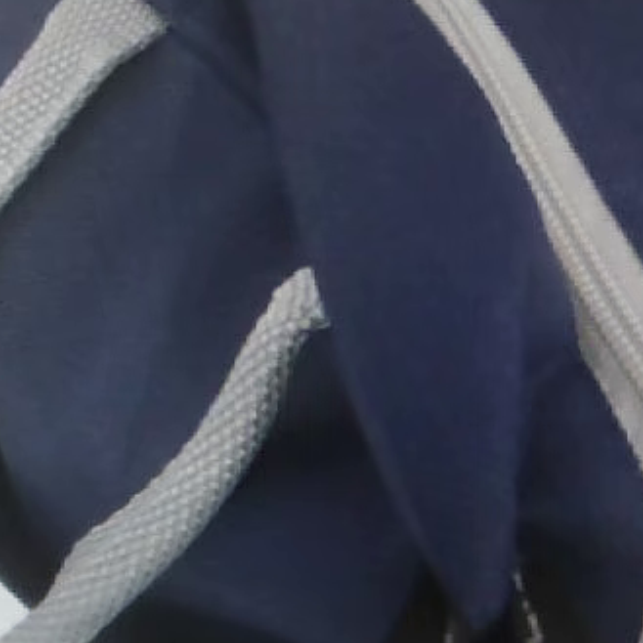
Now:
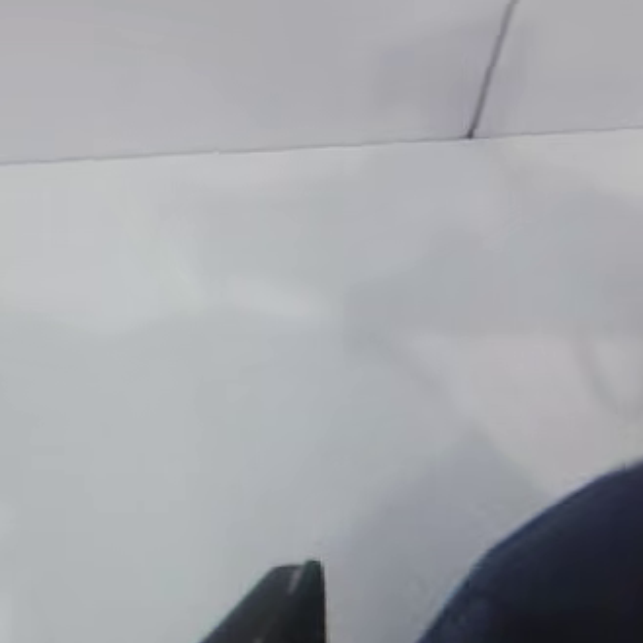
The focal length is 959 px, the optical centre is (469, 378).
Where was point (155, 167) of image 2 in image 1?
out of view
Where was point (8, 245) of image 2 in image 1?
out of view
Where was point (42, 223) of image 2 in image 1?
out of view
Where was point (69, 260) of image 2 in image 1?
out of view
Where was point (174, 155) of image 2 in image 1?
out of view
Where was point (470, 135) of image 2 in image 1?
out of view
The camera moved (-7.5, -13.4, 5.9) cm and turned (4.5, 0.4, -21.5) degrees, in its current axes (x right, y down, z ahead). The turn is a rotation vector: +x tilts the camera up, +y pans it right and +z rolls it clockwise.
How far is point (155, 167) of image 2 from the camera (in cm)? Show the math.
Same point in image 1: out of view, so can't triangulate
Depth: about 43.1 cm
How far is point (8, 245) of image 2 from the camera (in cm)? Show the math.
Same point in image 1: out of view, so can't triangulate
Depth: about 39.1 cm
